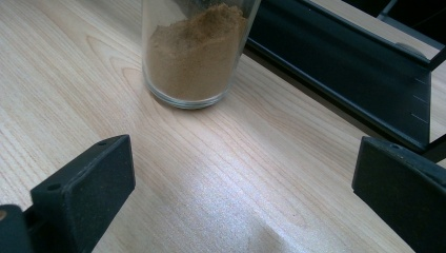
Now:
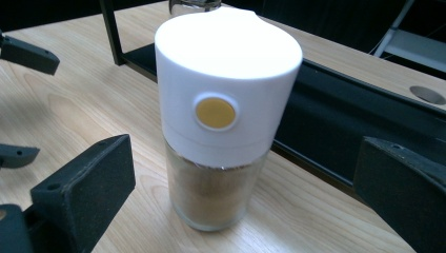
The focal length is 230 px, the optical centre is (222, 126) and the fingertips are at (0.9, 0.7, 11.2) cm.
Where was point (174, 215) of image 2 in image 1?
[144, 94]
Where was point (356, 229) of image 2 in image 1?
[332, 135]
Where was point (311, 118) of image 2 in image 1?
[300, 42]
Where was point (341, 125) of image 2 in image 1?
[329, 53]
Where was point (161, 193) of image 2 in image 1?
[133, 74]
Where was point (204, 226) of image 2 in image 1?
[178, 102]
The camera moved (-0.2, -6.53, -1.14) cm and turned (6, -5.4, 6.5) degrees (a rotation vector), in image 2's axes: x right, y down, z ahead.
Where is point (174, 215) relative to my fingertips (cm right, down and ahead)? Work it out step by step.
Same point in image 1: (144, 94)
Lens distortion: small
With the camera's turn undone = (144, 94) rotated by (-6, 5.4, -6.5) degrees = (166, 126)
Shift in y = 126 − 215 = -89 px
Pixels from centre = 126 − 126 = 0 px
Depth = (focal length × move down − pixels from centre × move ahead) / shift = (230 × (-6.53) − 0 × (-1.14)) / (-89) = (-1501.9 − 0) / (-89) = -1501.9 / (-89) = 16.9 cm
Right of the camera = (x − centre x) × depth / focal length = (174 − 222) × 16.9 / 230 = -3.5 cm
Down from the camera = (y − centre y) × depth / focal length = (215 − 126) × 16.9 / 230 = 6.5 cm
Offset = (right, down, depth) − fingertips = (-3.5, 6.5, 16.9) − (0.9, 0.7, 11.2) = (-4.4, 5.8, 5.7) cm
Between the fingers? no
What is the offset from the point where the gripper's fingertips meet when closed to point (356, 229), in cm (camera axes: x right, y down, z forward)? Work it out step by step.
Same point in image 1: (332, 135)
Lens distortion: small
With the camera's turn undone = (332, 135) rotated by (-6, 5.4, -6.5) degrees = (363, 146)
Shift in y = 146 − 229 = -83 px
Pixels from centre = 146 − 126 = 20 px
Depth = (focal length × move down − pixels from centre × move ahead) / shift = (230 × (-6.53) − 20 × (-1.14)) / (-83) = (-1501.9 − (-22.8)) / (-83) = -1479.1 / (-83) = 17.8 cm
Right of the camera = (x − centre x) × depth / focal length = (356 − 222) × 17.8 / 230 = 10.4 cm
Down from the camera = (y − centre y) × depth / focal length = (229 − 126) × 17.8 / 230 = 8.0 cm
Offset = (right, down, depth) − fingertips = (10.4, 8.0, 17.8) − (0.9, 0.7, 11.2) = (9.5, 7.3, 6.6) cm
Between the fingers? no
